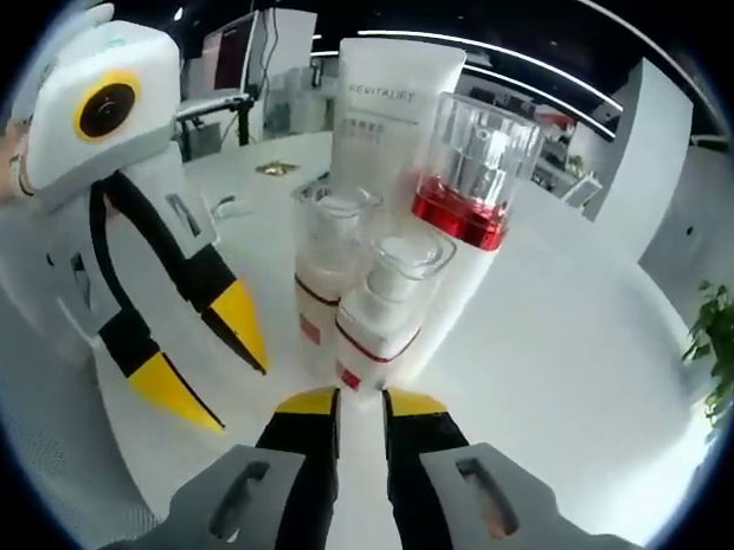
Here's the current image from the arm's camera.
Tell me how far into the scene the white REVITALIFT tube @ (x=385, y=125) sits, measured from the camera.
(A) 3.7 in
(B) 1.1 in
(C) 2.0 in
(A) 3.7 in
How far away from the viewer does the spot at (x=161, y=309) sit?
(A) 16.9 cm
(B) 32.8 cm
(A) 16.9 cm
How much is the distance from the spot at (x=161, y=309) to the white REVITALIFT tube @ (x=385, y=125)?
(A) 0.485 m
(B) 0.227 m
(B) 0.227 m
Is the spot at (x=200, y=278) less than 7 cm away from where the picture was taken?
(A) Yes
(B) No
(B) No
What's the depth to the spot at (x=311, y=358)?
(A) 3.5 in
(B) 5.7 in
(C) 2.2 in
(B) 5.7 in
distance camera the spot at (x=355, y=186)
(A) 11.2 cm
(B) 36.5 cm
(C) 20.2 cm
(A) 11.2 cm
